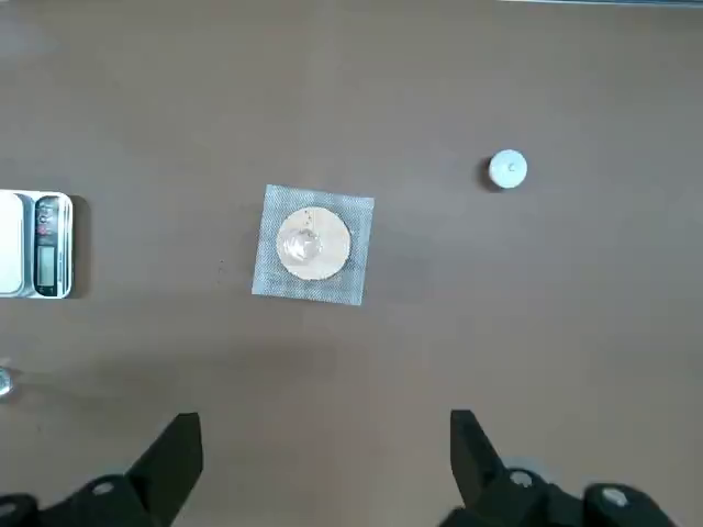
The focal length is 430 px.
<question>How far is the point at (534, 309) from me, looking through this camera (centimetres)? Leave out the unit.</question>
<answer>61.4</answer>
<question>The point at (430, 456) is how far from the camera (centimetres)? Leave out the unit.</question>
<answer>62.3</answer>
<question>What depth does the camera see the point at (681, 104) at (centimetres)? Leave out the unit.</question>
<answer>60.2</answer>
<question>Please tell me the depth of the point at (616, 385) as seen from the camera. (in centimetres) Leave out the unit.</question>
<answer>62.0</answer>
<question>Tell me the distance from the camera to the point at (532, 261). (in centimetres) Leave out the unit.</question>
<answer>61.1</answer>
